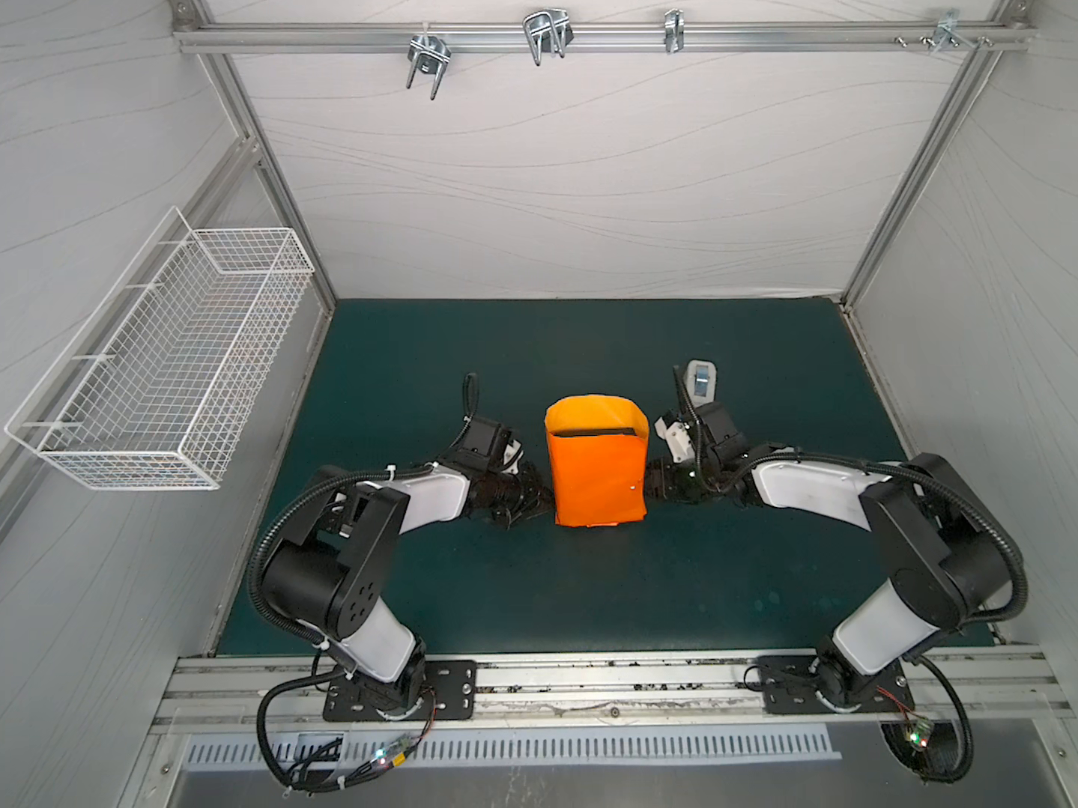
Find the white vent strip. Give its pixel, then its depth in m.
(717, 743), 0.716 m
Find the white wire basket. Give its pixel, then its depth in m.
(164, 381), 0.703 m
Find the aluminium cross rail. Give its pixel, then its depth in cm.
(979, 34), 82.9 cm
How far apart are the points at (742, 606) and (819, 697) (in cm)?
14.2
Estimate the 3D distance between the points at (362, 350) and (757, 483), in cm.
85.8
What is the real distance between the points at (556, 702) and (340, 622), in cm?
43.0
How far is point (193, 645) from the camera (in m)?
0.82
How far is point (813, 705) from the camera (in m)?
0.74
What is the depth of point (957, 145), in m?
0.95
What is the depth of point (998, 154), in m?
0.86
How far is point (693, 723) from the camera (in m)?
0.73
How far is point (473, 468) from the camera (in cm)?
76.5
